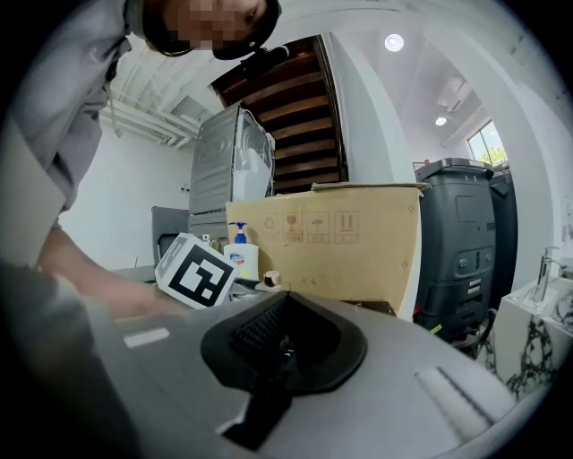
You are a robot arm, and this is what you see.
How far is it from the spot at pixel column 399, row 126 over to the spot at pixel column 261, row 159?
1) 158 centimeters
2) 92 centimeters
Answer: 2
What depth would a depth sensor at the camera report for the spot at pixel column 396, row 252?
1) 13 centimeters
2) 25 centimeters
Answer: 2
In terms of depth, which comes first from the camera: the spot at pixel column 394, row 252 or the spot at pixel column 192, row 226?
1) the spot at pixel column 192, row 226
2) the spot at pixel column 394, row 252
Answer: 2
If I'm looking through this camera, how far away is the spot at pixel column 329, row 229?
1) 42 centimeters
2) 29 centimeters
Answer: 2
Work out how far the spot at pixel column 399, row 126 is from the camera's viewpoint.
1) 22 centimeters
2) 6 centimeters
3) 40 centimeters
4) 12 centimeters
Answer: 3
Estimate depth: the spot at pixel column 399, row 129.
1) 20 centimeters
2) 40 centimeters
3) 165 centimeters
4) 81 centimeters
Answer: 2
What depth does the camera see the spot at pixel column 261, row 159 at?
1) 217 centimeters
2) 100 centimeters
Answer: 2
